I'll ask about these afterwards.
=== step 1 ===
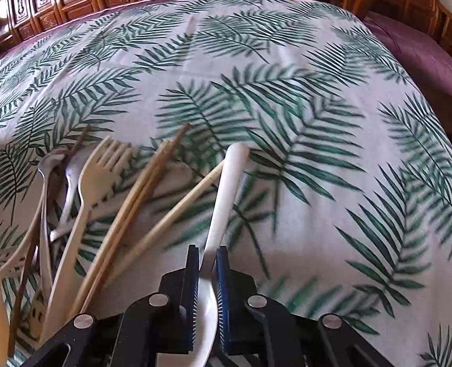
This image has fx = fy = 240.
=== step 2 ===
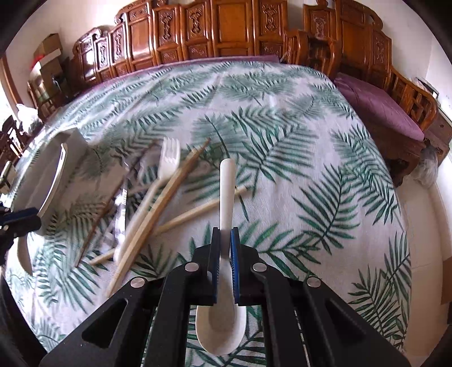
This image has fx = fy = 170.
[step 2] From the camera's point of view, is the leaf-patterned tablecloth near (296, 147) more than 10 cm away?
yes

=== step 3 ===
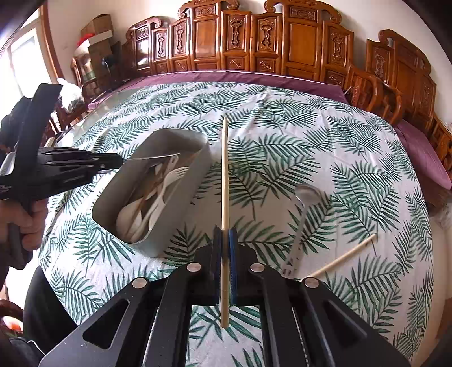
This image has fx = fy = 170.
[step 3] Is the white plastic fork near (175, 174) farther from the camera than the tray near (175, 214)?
yes

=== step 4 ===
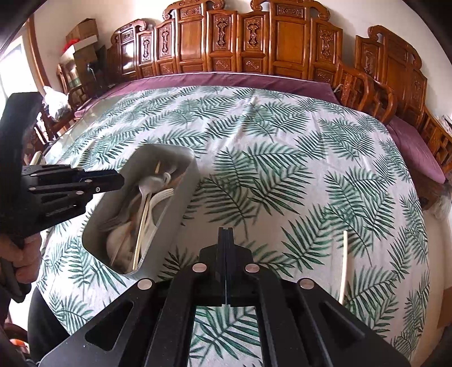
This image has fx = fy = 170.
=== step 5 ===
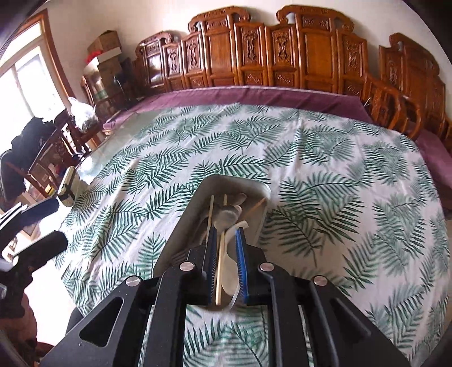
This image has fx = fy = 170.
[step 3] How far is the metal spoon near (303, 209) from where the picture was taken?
23.7 cm

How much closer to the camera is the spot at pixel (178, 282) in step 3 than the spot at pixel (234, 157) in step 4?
25.0 cm

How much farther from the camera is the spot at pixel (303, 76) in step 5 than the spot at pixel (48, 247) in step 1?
74.9 cm

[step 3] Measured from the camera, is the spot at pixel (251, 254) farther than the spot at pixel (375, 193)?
no

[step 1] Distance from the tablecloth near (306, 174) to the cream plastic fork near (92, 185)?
14.4 cm

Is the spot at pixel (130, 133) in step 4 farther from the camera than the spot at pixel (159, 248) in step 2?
yes

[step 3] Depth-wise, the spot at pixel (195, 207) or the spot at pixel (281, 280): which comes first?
the spot at pixel (281, 280)

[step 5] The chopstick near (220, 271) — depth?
23.3 cm

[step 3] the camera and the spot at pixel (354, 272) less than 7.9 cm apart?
no

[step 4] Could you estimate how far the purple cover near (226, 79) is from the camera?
88.6 cm

